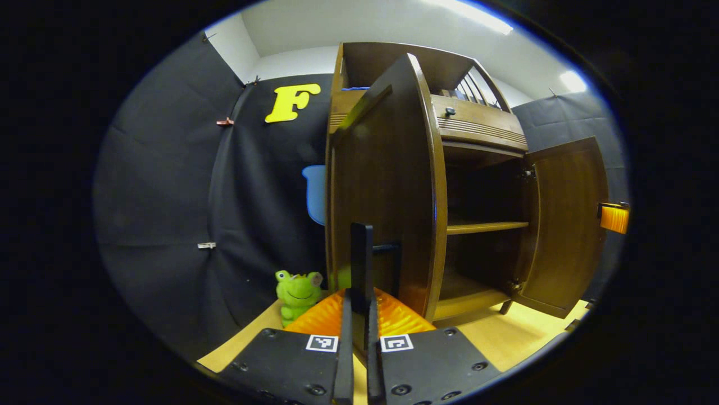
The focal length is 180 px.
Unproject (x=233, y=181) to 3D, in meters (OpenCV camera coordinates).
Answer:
(-0.621, -0.132, 0.742)

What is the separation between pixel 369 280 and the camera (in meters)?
0.10

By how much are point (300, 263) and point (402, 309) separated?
0.81 meters

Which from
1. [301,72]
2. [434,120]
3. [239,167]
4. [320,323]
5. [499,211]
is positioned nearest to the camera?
[320,323]

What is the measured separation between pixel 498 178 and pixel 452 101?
352mm

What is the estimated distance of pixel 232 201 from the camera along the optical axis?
0.73 meters

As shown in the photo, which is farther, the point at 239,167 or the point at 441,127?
the point at 239,167

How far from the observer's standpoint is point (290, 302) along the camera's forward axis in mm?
452

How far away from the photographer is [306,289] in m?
0.50

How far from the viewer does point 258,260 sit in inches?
29.66

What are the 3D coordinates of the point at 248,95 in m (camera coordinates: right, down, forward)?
(-0.704, -0.793, 0.793)

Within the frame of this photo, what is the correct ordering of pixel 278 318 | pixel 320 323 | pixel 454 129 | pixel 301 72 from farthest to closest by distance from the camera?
pixel 301 72 → pixel 278 318 → pixel 454 129 → pixel 320 323

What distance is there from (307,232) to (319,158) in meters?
0.40

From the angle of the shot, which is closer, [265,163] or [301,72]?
[265,163]

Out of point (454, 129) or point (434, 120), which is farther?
point (454, 129)

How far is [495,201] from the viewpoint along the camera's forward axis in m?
0.53

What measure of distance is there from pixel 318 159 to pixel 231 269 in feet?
2.51

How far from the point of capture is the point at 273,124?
31.37 inches

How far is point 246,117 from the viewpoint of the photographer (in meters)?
0.78

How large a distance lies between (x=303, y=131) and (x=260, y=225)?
1.854 feet

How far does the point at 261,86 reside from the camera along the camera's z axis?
814 mm

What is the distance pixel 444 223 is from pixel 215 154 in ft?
3.33

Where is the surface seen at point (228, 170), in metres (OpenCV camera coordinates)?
(-0.656, -0.199, 0.729)
